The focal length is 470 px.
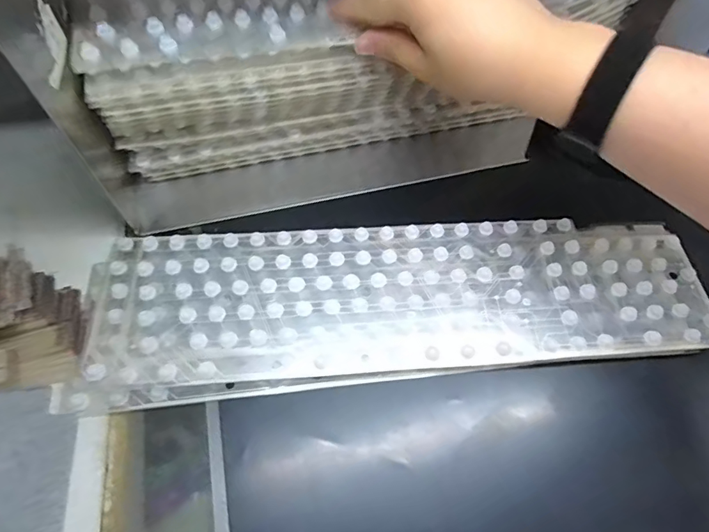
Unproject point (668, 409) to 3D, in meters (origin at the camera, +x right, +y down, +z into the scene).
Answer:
(0.203, 0.093, 0.293)

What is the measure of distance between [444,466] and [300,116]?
27.5 cm

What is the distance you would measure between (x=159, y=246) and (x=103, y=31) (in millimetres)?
145

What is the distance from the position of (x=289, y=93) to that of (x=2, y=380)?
262 millimetres

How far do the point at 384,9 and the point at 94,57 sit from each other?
18.7 cm

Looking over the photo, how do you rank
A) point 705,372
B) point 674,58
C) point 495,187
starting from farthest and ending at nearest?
1. point 495,187
2. point 705,372
3. point 674,58

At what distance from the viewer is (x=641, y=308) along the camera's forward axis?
0.321 metres

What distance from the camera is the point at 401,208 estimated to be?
46.9 cm

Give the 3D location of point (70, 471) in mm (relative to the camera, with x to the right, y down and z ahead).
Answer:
(-163, 118, 283)

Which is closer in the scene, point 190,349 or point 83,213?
point 190,349

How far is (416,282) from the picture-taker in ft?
1.086

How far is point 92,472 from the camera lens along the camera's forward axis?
0.929 ft

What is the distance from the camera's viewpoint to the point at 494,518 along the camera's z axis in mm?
261

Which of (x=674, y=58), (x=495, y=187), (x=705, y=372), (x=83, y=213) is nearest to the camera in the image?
(x=674, y=58)

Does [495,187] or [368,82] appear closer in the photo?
[368,82]

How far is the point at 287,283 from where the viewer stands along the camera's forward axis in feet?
1.093

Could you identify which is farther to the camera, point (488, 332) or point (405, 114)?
point (405, 114)

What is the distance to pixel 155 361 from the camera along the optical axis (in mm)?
303

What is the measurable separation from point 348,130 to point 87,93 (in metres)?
0.188

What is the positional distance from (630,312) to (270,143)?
300 mm

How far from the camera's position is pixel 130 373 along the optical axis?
0.300 metres

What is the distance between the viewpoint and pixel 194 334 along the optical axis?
31.4cm

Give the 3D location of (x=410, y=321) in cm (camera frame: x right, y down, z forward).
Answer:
(3.8, 3.8, 31.5)
